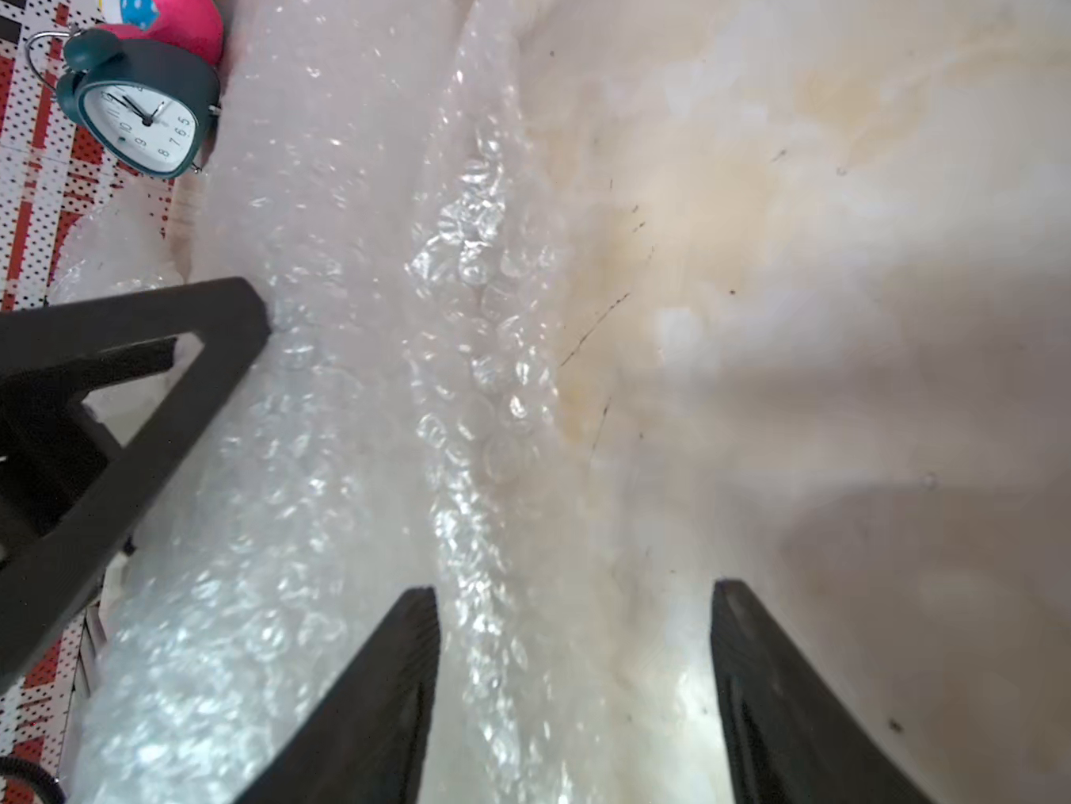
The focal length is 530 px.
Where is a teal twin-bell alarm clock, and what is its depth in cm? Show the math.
Pixel: (138, 89)
Edge pixels: (92, 134), (143, 39)
Size in pixels = √((143 − 92)² + (134 − 39)²) = 108 px
True size ≈ 7.9 cm
Depth = focal length × true size ÷ size in pixels = 530 × 7.9 ÷ 108 = 38.8 cm
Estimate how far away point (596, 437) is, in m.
0.145
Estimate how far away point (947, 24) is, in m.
0.102
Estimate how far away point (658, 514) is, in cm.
13.1
